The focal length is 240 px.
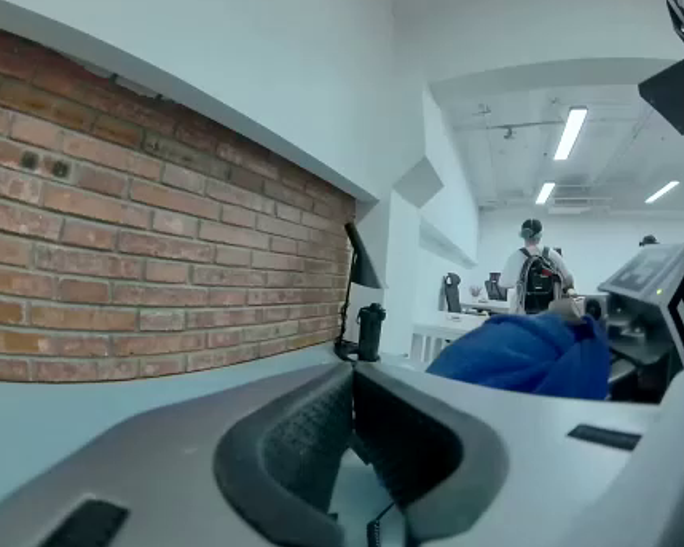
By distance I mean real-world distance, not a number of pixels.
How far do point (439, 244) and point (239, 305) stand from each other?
265.0cm

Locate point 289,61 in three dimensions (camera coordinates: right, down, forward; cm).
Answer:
(-16.6, -62.8, 55.1)

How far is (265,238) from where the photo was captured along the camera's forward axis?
74.9 centimetres

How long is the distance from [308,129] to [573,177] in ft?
20.526

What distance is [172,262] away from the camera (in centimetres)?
52.6

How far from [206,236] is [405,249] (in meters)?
0.968

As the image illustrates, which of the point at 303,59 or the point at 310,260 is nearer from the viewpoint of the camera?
the point at 303,59

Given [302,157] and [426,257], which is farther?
[426,257]

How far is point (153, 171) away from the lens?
452mm

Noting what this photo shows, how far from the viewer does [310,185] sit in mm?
884

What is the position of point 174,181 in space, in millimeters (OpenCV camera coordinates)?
(-413, -216, 497)

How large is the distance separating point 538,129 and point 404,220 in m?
3.762

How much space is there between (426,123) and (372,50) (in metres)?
0.497

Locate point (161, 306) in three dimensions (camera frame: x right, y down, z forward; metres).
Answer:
(-0.433, 0.091, 0.512)

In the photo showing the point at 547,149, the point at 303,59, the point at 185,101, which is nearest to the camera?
the point at 185,101

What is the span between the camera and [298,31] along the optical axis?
1.805ft

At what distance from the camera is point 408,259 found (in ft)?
4.281

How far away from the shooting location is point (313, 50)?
0.617m

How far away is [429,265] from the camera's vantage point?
2.767m

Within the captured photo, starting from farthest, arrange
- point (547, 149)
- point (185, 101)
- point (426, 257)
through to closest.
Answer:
point (547, 149)
point (426, 257)
point (185, 101)

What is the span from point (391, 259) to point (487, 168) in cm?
467.3

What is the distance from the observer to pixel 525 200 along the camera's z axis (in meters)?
4.913

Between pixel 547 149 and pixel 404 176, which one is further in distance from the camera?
pixel 547 149
